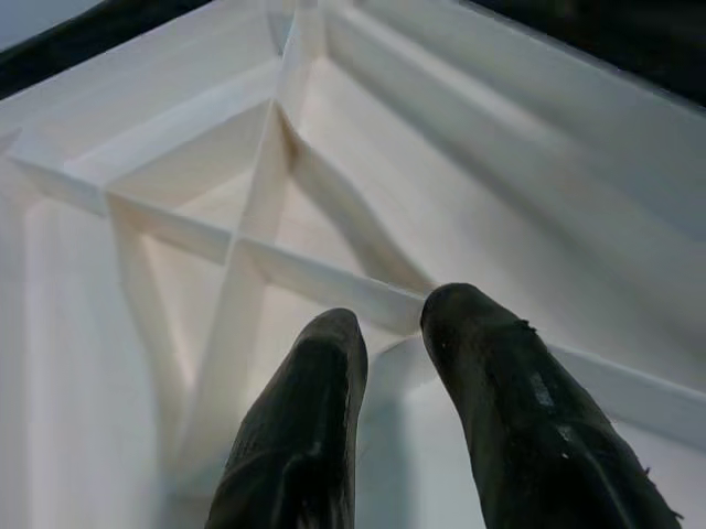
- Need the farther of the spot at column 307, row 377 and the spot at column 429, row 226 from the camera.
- Ranking the spot at column 307, row 377 and the spot at column 429, row 226 by depth, the farther comes out as the spot at column 429, row 226.
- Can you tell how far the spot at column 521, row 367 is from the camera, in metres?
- In camera coordinates, the spot at column 521, row 367 has a depth of 0.066 m.
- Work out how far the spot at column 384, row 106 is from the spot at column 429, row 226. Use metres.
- A straight line from the spot at column 384, row 106 to the spot at column 429, row 226 would be 0.074 m long.
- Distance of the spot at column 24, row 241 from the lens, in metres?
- Measured from the camera, the spot at column 24, row 241 is 0.205 m away.
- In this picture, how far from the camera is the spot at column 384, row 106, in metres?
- Measured from the camera, the spot at column 384, row 106 is 0.205 m away.
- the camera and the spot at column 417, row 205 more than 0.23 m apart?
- no
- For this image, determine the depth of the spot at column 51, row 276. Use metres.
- The z-distance from the camera to the spot at column 51, row 276 is 0.189 m.
